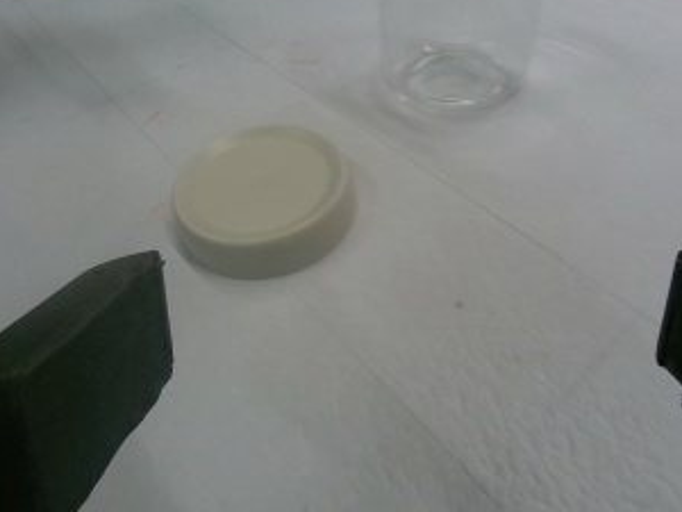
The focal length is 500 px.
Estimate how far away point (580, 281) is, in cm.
20.2
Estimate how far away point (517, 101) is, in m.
0.284
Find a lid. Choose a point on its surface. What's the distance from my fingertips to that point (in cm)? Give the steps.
Where the fingertips would meet: at (406, 267), depth ≈ 11.2 cm
Lid: at (262, 199), depth ≈ 21.8 cm
Ahead = object depth - fingertip depth = 21.8 - 11.2 = 10.6 cm
Right of the fingertips ≈ -5.5 cm
Down from the fingertips ≈ -2.4 cm
Total distance = √(ahead² + right² + down²) = √(10.6² + (-5.5)² + (-2.4)²) = 12.2 cm
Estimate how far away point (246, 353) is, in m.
0.191
